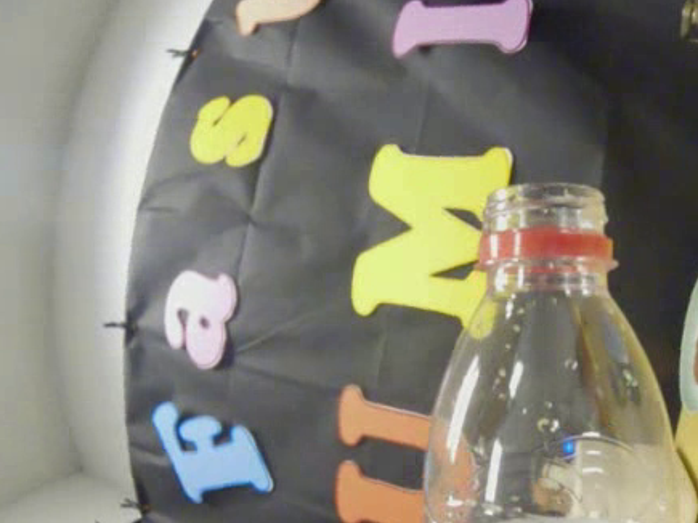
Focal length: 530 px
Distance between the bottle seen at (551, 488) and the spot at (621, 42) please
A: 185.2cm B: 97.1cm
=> B
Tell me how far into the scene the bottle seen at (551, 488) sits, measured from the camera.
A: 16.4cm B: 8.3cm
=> B
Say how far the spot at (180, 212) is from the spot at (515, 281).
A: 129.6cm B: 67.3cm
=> A
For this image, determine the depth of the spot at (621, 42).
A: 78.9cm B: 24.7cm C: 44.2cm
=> A
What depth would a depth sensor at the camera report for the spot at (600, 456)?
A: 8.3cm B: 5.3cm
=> A
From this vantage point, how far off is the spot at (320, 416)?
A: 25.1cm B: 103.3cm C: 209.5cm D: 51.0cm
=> B
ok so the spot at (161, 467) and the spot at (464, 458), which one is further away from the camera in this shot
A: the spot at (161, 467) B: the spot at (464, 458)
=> A
